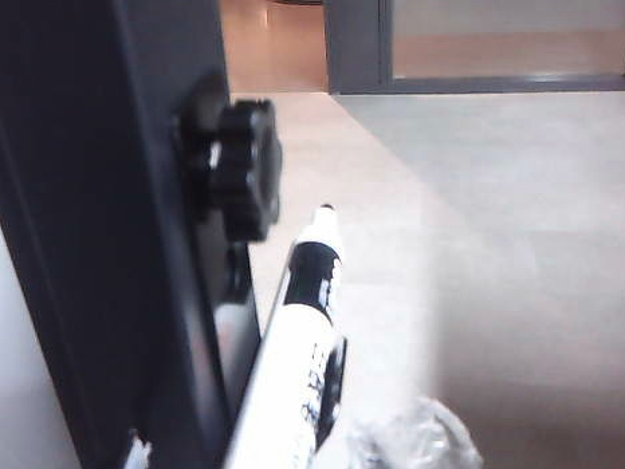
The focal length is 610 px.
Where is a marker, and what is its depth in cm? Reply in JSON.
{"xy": [289, 410], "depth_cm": 10.6}
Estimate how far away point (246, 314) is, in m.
0.12
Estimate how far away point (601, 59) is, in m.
2.33
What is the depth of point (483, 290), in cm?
149.1
